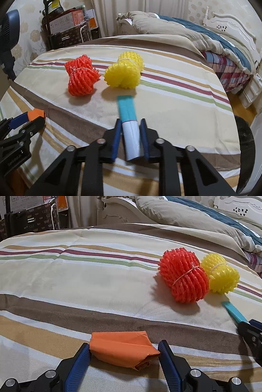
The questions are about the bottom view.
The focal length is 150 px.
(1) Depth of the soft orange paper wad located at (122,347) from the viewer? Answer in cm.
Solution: 11.2 cm
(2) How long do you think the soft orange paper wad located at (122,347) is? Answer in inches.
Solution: 2.1 in
